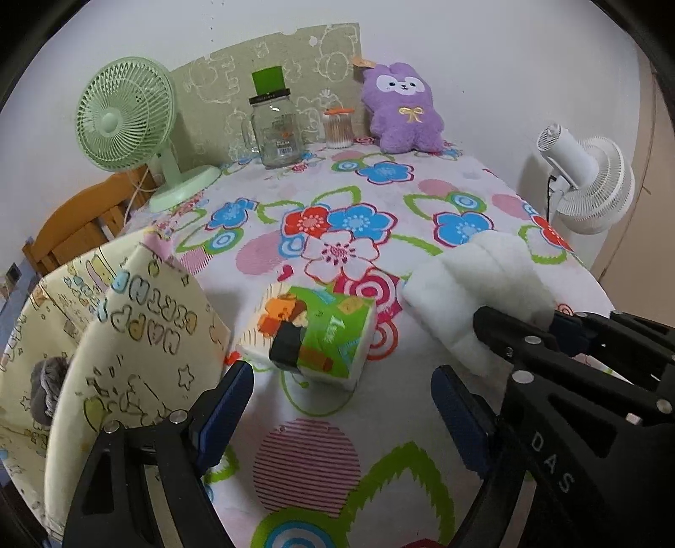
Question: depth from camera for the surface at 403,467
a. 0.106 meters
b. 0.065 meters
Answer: a

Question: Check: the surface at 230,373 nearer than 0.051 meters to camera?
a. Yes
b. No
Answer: b

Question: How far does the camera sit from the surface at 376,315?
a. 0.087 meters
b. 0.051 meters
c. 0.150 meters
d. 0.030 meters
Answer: c

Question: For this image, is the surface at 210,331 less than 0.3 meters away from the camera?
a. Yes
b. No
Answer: a

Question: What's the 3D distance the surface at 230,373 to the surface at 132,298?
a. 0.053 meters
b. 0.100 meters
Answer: a

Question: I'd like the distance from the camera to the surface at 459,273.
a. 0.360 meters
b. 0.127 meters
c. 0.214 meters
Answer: b

